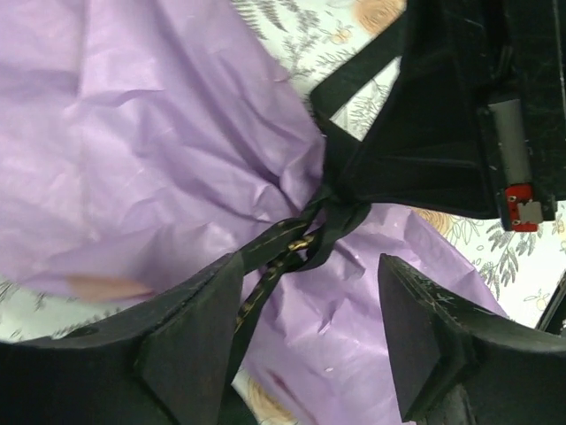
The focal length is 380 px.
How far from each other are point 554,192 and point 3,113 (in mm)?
248

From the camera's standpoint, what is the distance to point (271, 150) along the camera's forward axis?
0.208 meters

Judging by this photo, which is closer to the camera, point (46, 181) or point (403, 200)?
point (403, 200)

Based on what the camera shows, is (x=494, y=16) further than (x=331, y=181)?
No

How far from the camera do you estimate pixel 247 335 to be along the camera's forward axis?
17.2 centimetres

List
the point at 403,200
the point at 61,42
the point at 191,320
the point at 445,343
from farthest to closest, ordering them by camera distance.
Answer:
the point at 61,42 → the point at 403,200 → the point at 191,320 → the point at 445,343

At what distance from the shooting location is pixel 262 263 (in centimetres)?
17.7

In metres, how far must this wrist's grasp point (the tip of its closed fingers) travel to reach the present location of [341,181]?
0.055

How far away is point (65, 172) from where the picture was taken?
0.205 m

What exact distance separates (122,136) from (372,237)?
147 mm

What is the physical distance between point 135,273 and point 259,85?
12.0cm

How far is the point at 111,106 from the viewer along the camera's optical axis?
213mm

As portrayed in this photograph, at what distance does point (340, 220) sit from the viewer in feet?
0.613

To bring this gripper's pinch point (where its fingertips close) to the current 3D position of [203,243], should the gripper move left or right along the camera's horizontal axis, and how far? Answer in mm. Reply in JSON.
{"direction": "left", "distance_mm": 51}

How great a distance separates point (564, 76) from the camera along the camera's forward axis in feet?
0.324

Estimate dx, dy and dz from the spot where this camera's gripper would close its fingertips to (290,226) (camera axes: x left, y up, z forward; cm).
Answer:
(0.6, 1.4, 3.6)

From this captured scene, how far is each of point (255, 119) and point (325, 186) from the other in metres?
0.055

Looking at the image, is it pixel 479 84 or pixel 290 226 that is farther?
pixel 290 226

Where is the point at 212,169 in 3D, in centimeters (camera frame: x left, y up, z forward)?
(3.8, 2.3, 21.1)

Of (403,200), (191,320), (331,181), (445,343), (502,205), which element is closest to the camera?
(445,343)

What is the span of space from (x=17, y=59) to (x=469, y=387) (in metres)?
0.255

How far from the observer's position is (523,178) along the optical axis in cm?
11.2

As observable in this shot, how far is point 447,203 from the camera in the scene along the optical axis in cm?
15.1

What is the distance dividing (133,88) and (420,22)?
6.37 inches

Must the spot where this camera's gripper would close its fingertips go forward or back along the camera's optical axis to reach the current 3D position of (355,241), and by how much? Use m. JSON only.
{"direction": "forward", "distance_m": 0.062}

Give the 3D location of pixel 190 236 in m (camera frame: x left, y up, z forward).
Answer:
(0.048, -0.013, 0.205)

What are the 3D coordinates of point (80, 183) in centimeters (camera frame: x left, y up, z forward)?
(10.5, 1.5, 20.5)
